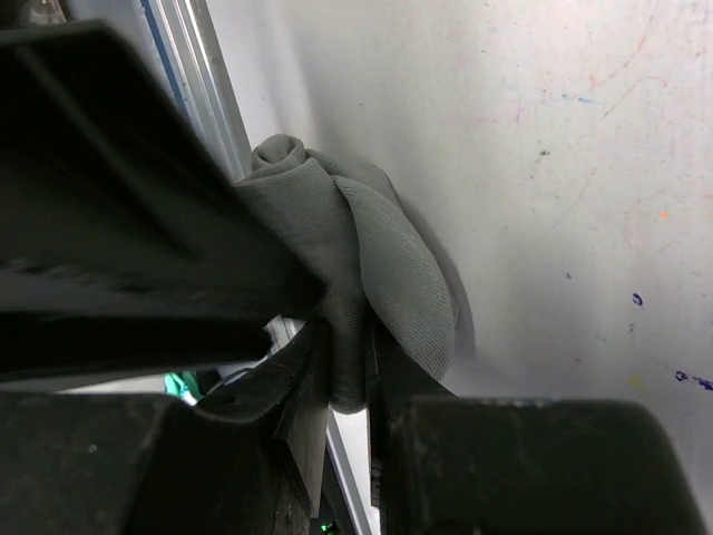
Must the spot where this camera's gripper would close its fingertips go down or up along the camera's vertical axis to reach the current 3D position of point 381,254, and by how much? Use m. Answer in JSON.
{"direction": "up", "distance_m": 0.021}

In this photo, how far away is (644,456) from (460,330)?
0.093 meters

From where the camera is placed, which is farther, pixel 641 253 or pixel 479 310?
pixel 479 310

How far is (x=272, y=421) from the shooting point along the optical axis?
0.061 meters

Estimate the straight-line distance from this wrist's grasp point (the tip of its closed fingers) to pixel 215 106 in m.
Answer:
0.135

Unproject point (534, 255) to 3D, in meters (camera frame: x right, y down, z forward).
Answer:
(0.036, -0.002, 0.092)

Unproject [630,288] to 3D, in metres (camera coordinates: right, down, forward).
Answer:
(0.047, 0.004, 0.077)

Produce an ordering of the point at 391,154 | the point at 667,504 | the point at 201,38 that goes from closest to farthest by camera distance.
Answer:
1. the point at 667,504
2. the point at 391,154
3. the point at 201,38

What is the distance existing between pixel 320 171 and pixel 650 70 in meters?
0.082

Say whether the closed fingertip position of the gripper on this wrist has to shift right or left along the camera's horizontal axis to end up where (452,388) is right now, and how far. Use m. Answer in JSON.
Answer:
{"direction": "right", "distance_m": 0.033}

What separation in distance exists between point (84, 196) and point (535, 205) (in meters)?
0.089

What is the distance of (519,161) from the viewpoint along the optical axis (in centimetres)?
8.6

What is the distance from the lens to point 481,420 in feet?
0.108

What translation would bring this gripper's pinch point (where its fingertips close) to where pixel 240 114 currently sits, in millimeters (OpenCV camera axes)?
(-51, -87, 49)

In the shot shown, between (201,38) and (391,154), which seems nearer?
(391,154)

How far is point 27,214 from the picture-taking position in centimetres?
7.5

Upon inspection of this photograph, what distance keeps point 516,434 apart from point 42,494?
34mm

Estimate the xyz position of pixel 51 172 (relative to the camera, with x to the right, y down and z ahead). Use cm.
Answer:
(-6.0, -1.8, 8.3)

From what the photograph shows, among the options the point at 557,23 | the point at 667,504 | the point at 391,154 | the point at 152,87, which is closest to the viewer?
the point at 667,504

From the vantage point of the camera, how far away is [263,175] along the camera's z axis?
0.441 ft

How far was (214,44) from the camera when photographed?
190 millimetres

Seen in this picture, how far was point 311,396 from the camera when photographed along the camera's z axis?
0.300ft

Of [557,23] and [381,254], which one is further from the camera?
[381,254]

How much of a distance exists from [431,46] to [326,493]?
0.990ft

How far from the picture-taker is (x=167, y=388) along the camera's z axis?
2.326 ft

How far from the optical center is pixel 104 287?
0.078 metres
